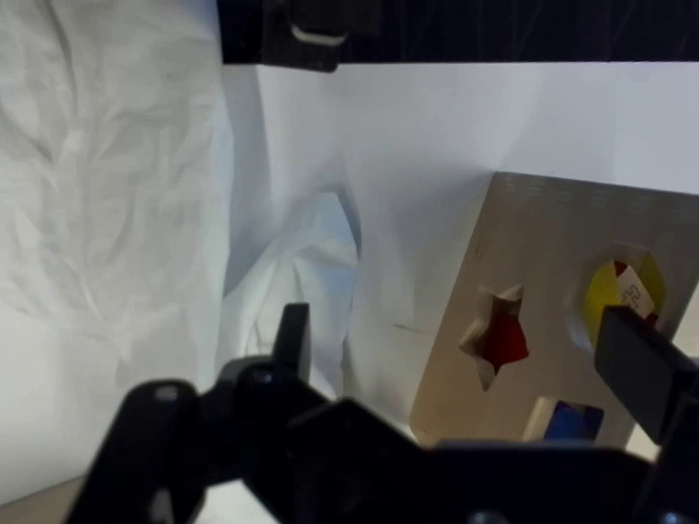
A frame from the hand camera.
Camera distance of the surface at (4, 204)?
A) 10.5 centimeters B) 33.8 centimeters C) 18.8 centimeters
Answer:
C
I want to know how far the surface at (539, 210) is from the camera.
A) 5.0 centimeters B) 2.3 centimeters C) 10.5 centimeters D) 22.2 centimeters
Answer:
D
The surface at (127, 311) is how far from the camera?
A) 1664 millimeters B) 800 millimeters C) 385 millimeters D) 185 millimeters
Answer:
D
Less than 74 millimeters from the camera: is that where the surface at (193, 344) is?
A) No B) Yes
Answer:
A
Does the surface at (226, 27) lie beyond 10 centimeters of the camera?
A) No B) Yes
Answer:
B
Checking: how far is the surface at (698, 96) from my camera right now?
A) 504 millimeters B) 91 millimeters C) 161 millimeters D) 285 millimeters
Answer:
D
